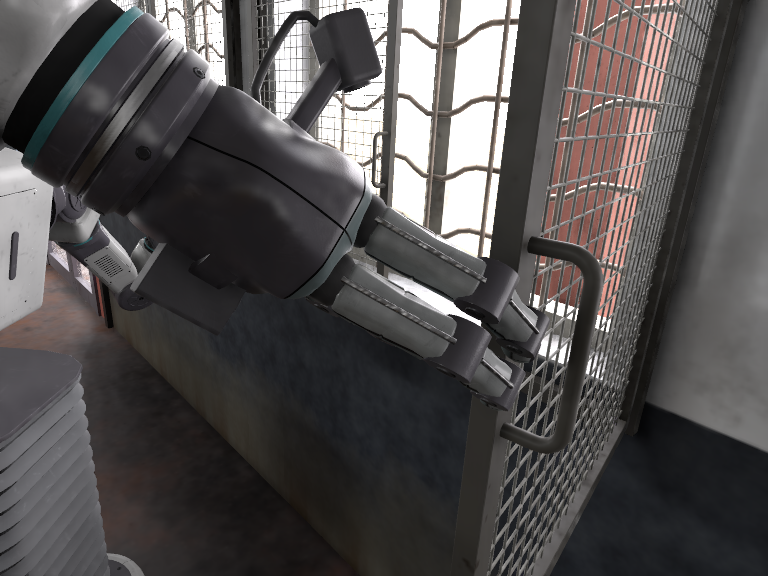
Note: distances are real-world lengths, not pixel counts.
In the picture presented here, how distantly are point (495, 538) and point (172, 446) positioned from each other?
1915 mm

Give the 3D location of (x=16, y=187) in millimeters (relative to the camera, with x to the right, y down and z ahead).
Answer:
(-546, -149, 765)

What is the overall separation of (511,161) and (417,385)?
3.143 ft

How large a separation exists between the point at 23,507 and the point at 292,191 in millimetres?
903

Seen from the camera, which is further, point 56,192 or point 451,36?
point 451,36

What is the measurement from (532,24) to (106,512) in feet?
6.325

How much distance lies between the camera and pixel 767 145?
1.981ft

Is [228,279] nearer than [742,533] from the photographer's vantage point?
Yes

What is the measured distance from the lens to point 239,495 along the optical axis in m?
1.757

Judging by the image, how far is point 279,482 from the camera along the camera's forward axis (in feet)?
5.754

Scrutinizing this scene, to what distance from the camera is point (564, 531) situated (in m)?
0.537

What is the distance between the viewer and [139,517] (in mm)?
1646

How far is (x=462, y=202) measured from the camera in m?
7.897

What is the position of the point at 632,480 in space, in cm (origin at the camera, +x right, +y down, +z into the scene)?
(39.2, 30.4, 81.2)

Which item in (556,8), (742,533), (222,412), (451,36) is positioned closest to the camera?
(556,8)

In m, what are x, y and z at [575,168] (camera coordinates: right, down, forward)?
(0.979, -0.611, 2.628)

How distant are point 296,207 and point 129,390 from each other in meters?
2.511

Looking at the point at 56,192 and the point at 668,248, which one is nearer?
the point at 668,248

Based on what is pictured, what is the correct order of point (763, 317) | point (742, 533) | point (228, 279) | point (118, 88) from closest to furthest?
point (118, 88), point (228, 279), point (763, 317), point (742, 533)

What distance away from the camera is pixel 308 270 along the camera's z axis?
15.4 centimetres

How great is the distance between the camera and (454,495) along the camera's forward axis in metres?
1.123

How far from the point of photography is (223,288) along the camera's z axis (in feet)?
0.577

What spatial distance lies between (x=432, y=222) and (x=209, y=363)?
124.2 centimetres
